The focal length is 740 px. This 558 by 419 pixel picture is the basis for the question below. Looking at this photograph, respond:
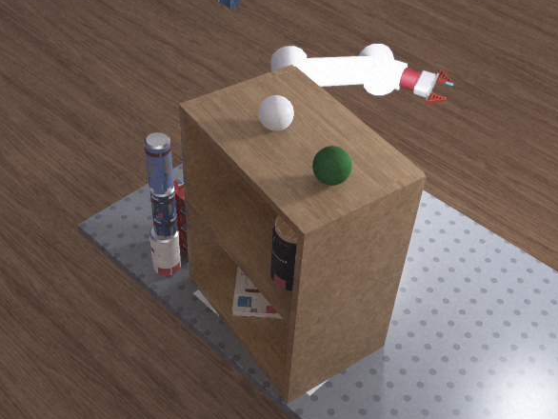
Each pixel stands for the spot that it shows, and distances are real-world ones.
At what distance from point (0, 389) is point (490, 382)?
156.4 cm

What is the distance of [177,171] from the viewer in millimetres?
2025

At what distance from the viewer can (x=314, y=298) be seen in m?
1.318

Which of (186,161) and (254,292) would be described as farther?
(254,292)

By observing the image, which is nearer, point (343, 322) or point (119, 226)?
point (343, 322)

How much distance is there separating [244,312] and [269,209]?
0.842ft

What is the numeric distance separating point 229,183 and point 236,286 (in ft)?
0.832

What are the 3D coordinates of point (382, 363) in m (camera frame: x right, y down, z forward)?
(0.226, 0.337, 1.607)

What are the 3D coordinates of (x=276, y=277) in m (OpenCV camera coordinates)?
(-0.005, 0.129, 1.391)

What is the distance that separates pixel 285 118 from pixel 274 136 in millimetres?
44

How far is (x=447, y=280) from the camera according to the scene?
1.787 m

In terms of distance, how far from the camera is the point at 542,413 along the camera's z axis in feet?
5.033

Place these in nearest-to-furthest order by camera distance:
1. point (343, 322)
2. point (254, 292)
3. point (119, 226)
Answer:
point (343, 322) < point (254, 292) < point (119, 226)

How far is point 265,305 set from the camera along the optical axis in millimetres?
1663

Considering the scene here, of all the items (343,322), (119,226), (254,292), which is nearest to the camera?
(343,322)

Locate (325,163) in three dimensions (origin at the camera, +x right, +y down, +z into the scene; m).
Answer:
(0.076, -0.076, 1.213)

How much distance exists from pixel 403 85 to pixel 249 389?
109.5 cm

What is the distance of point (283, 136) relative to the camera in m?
1.346

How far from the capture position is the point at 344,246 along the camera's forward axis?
4.155ft

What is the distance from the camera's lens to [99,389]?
7.778 ft

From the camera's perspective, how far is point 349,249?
1284 mm

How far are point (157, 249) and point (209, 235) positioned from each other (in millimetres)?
126
